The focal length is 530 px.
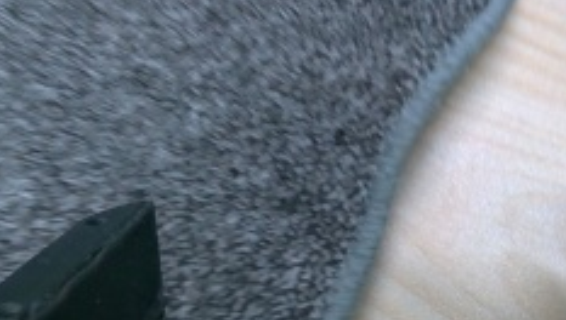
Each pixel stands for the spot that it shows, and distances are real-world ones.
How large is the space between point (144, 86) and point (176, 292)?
4.7cm

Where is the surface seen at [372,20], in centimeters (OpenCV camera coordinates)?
(2.1, -3.3, 12.3)

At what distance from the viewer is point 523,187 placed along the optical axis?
0.371 ft

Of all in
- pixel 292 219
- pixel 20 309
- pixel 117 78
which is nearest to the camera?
pixel 20 309

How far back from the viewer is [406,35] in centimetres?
12.0

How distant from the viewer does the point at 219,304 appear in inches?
3.72

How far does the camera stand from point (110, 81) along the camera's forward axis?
0.398ft

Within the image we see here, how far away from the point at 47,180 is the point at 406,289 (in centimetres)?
7.5

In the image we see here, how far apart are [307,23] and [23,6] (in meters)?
0.07

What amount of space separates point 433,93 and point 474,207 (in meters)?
0.03

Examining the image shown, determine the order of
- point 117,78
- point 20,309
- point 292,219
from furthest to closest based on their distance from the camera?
1. point 117,78
2. point 292,219
3. point 20,309

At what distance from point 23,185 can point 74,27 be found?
0.140ft

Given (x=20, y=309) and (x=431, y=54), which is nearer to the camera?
(x=20, y=309)

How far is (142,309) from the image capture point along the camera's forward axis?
0.08 meters

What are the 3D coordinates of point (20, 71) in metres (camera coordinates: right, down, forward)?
(-0.057, -0.019, 0.125)

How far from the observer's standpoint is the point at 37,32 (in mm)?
132

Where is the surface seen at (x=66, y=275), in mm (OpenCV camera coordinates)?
(-26, 14, 68)

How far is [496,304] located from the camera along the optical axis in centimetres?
10.4

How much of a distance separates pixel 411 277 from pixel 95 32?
3.59 inches

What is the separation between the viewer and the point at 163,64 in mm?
122

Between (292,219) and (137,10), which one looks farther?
(137,10)

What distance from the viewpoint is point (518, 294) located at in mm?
104

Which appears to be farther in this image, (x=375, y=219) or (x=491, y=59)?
(x=491, y=59)
